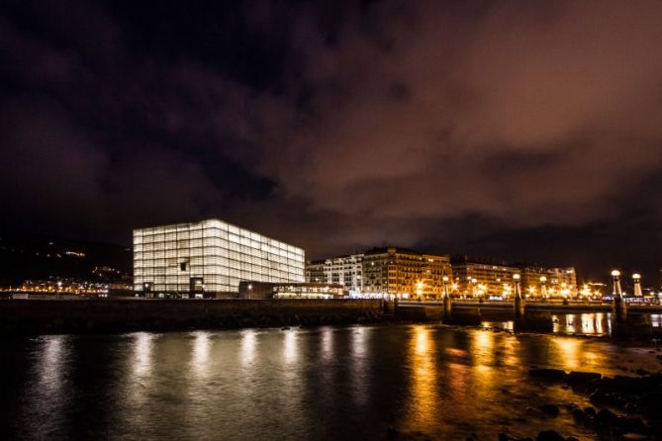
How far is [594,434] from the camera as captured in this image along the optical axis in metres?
15.1

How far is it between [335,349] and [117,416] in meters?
23.3

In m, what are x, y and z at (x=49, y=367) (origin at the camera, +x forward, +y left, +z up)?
(29.20, 18.22, -9.53)

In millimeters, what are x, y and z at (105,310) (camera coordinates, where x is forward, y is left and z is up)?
(55062, 27581, -11069)

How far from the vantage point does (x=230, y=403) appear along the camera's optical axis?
20875mm

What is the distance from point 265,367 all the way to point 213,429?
13314 millimetres

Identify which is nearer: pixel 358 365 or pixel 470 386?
pixel 470 386

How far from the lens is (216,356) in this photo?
34.6 meters

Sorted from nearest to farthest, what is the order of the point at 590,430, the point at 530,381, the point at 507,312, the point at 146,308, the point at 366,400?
the point at 590,430, the point at 366,400, the point at 530,381, the point at 146,308, the point at 507,312

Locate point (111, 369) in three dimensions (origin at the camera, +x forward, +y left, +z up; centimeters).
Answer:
(2884, 1407, -954)

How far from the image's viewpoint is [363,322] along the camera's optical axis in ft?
245

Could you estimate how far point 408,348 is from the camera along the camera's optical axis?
40.6 metres

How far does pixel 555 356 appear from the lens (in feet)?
113

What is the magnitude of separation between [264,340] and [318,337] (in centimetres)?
693

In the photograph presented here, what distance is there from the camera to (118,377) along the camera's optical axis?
26.6 metres

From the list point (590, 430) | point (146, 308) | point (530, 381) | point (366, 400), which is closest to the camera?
point (590, 430)

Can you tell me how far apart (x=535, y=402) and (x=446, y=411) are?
4.19 meters

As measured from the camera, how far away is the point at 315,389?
24.0 metres

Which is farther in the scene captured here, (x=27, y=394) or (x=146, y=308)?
(x=146, y=308)

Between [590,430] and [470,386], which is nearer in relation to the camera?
[590,430]

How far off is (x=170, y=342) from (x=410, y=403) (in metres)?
29.9

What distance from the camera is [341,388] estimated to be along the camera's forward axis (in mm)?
24078

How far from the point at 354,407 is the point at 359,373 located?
8.62 m
